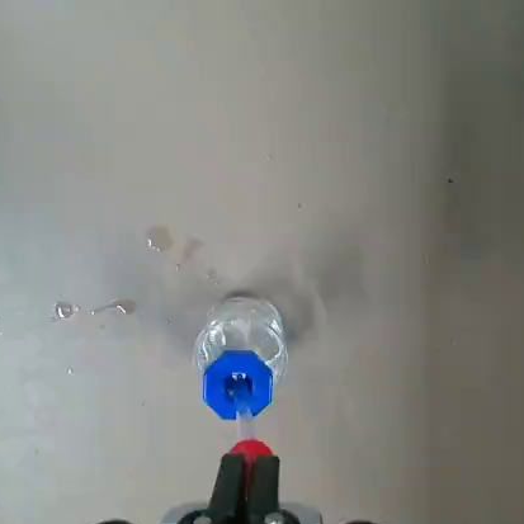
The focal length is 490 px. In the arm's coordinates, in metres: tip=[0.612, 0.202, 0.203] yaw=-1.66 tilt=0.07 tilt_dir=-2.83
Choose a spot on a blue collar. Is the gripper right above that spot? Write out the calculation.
Blue collar: pixel (240, 383)
Spot straight below the gripper: (257, 383)
Gap right in the picture ~ -0.009 m
Gap up in the picture ~ -0.001 m
Picture right, in the arm's axes = (cos(yaw), sin(yaw)) = (cos(-1.66), sin(-1.66)) = (-0.089, -0.996)
Picture up, in the arm's axes = (-sin(yaw), cos(yaw)) = (0.996, -0.089)
Move = gap right * picture right + gap up * picture up = -0.009 * (-0.089, -0.996) + (-0.001) * (0.996, -0.089) = (0.000, 0.009) m
Goal = tip + move = (0.612, 0.202) + (0.000, 0.009) = (0.612, 0.211) m
Length of the move = sqrt(0.000**2 + 0.009**2) = 0.009 m
Lined up (within 0.02 m)? 0.009 < 0.02, so yes
